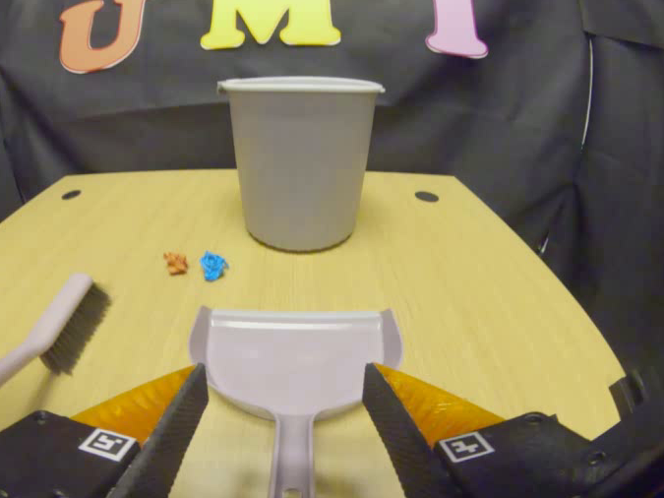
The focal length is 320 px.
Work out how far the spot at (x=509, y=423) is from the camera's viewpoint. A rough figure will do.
8 cm
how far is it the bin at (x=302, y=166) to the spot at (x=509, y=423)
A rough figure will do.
33 cm
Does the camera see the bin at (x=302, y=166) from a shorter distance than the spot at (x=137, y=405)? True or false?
False
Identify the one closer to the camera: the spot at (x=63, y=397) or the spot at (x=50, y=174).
The spot at (x=63, y=397)
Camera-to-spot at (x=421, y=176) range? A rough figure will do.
73 cm
